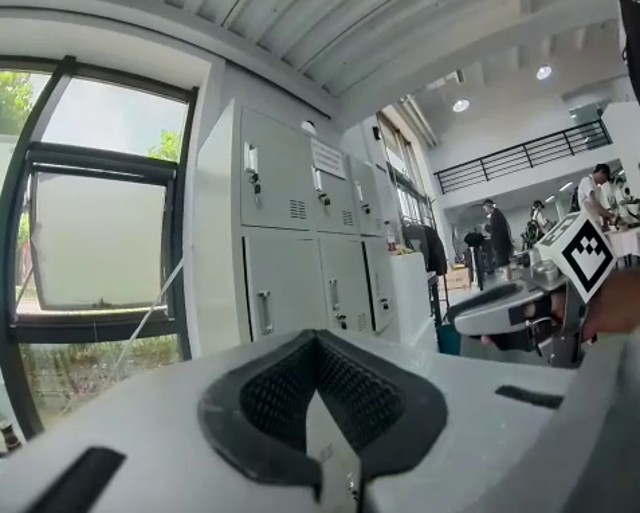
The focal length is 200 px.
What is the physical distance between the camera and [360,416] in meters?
0.072

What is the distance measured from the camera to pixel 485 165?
4919mm

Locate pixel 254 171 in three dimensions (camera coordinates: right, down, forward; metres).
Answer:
(-0.197, -0.253, 0.552)

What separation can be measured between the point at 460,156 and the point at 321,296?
287.05 inches

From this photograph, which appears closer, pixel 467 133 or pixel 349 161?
pixel 349 161

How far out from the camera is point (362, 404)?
7.0 cm

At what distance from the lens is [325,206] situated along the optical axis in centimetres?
77.8

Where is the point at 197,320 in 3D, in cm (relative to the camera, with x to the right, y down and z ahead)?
(-49.7, 27.3, 75.0)

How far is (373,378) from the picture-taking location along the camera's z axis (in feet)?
0.222

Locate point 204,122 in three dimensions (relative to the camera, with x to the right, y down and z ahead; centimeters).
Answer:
(-61.0, -69.3, 83.6)

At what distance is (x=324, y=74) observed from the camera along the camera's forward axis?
1402 millimetres

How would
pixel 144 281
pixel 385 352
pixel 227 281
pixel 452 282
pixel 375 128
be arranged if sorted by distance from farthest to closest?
pixel 452 282, pixel 375 128, pixel 144 281, pixel 227 281, pixel 385 352

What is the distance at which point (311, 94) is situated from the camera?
55.88 inches

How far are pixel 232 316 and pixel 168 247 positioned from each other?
0.760m

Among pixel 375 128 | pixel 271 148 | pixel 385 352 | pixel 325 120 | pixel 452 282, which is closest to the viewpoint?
pixel 385 352

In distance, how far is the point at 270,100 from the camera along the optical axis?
1223mm

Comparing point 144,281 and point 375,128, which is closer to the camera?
point 144,281

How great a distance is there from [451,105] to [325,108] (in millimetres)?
6052

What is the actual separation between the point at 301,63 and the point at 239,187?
5.256ft

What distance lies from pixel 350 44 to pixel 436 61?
0.696 m

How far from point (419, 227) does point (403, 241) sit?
11.04 inches

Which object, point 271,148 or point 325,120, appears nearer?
point 271,148

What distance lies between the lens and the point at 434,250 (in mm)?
2491
